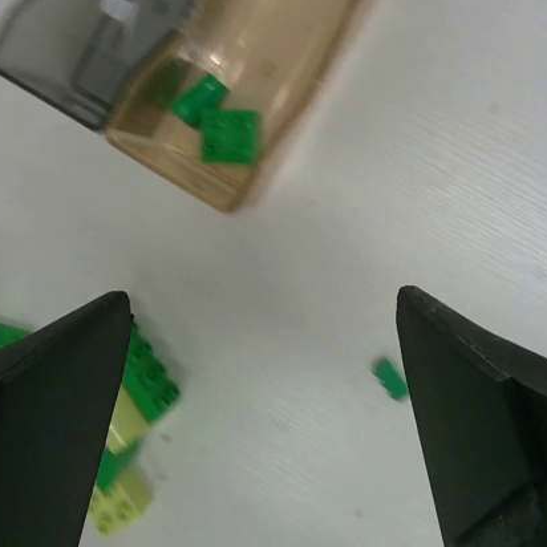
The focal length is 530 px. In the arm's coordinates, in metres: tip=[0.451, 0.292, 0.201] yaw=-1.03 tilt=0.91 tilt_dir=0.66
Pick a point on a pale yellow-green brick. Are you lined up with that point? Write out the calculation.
Pale yellow-green brick: at (114, 507)
Spot straight below the gripper: (318, 272)
Offset right in the picture ~ -0.128 m
Offset up in the picture ~ -0.146 m
Picture right, in the arm's axes = (cos(yaw), sin(yaw)) = (cos(-1.03), sin(-1.03)) = (0.515, -0.857)
Picture up, in the arm's axes = (-sin(yaw), cos(yaw)) = (0.857, 0.515)
Move = offset right * picture right + offset up * picture up = -0.128 * (0.515, -0.857) + (-0.146) * (0.857, 0.515) = (-0.191, 0.035) m
New position = tip + move = (0.451, 0.292) + (-0.191, 0.035) = (0.260, 0.327) m
Length of the move = sqrt((-0.191)**2 + 0.035**2) = 0.194 m
Lined up (within 0.02 m)? 0.194 >= 0.02, so no
